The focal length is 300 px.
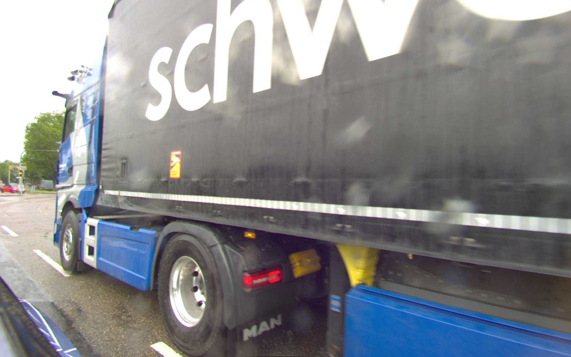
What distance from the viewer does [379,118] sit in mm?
1481

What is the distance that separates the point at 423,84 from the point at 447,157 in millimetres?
329

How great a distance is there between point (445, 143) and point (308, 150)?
76 centimetres

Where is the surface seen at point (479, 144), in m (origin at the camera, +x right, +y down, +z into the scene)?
(0.81, -0.13, 1.21)

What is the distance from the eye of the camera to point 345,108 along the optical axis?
1614mm

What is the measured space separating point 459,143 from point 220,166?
1.66m

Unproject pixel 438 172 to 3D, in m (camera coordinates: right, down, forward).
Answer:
(0.71, -0.02, 1.33)

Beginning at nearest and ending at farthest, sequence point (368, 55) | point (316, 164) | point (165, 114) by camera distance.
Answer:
point (368, 55) → point (316, 164) → point (165, 114)

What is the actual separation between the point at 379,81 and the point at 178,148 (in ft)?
6.22

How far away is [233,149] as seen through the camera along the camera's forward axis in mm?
2137

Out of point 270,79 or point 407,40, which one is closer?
point 407,40

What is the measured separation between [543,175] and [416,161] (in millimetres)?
454

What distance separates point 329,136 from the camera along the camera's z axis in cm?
166

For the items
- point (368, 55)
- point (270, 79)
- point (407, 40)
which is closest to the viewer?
point (407, 40)

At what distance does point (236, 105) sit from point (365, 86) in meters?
1.02

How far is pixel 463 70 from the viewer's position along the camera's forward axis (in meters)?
1.26

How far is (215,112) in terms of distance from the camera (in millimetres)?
2405

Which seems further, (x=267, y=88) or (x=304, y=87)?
(x=267, y=88)

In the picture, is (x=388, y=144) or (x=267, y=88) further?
(x=267, y=88)

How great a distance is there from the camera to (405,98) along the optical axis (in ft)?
4.61

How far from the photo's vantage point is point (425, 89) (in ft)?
4.29

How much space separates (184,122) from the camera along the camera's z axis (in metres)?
2.63

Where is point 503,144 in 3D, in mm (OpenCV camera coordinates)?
(866, -125, 1158)
